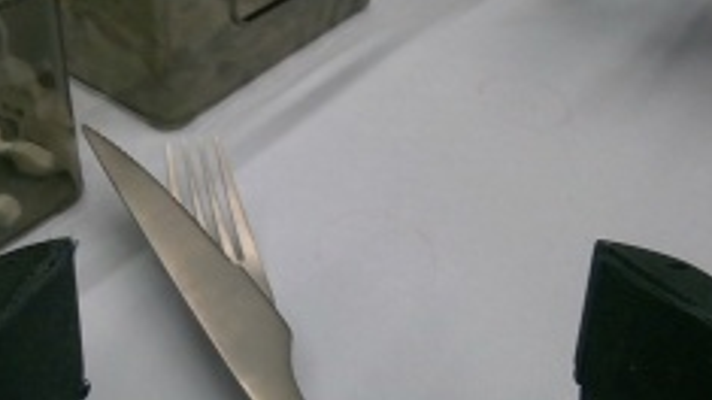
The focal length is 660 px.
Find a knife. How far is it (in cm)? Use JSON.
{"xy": [246, 331], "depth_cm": 17.3}
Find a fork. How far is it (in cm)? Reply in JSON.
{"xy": [198, 168], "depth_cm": 23.8}
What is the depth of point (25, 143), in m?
0.19
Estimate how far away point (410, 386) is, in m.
0.18
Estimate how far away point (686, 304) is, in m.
0.08
